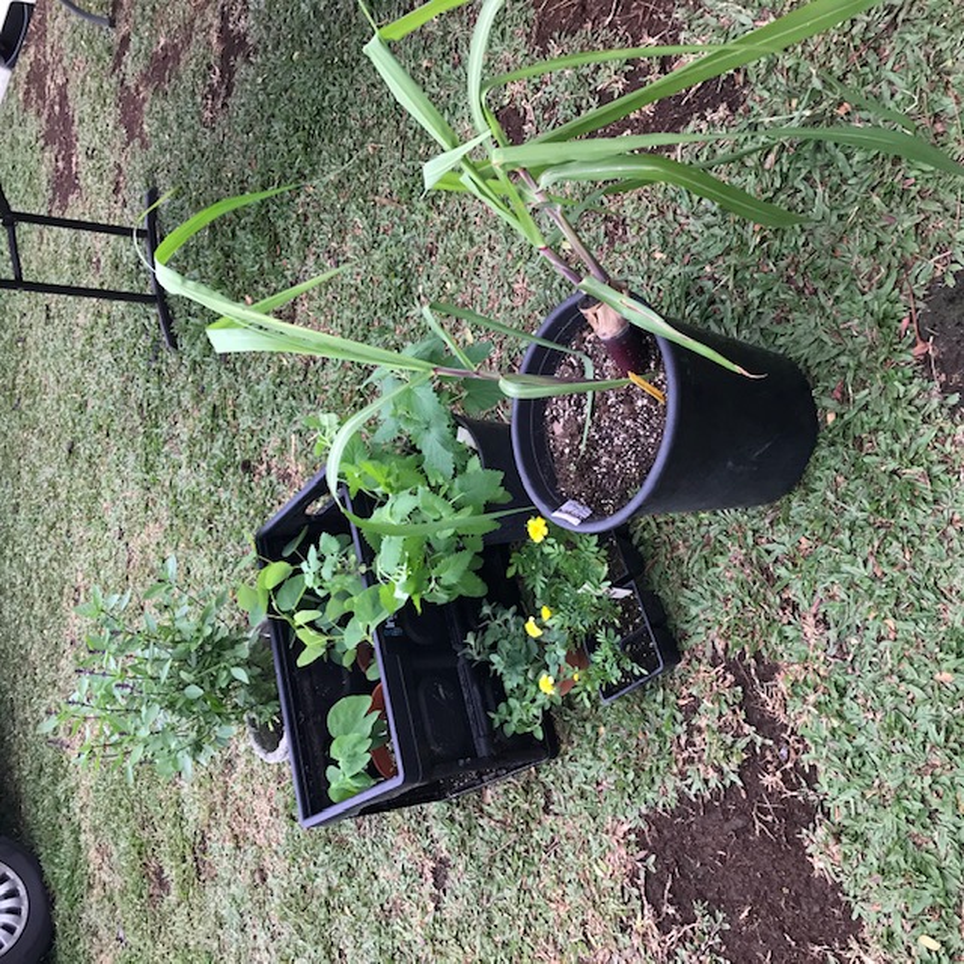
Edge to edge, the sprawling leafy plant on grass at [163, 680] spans 0.3 m.
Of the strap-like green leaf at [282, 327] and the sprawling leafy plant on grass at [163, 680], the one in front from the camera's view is the strap-like green leaf.
